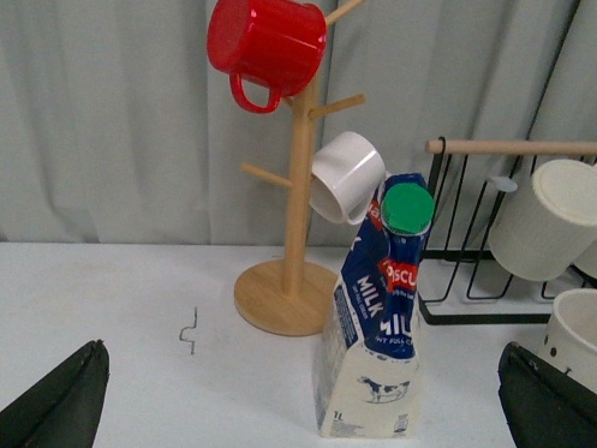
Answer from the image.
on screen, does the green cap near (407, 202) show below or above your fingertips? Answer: above
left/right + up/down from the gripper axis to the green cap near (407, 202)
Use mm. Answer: right 86 millimetres; down 53 millimetres
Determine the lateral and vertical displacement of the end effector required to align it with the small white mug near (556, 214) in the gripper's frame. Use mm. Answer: right 250 millimetres; down 109 millimetres
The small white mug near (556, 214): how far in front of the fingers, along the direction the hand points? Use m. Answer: 0.284 metres
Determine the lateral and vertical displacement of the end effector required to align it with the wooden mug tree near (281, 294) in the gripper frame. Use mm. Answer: right 25 millimetres; down 236 millimetres
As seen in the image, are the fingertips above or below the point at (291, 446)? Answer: above
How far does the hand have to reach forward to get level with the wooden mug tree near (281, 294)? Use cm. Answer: 34.5 centimetres
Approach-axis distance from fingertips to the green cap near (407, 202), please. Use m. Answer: 0.187 metres
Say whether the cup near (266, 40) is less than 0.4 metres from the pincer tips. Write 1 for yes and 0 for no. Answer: 1
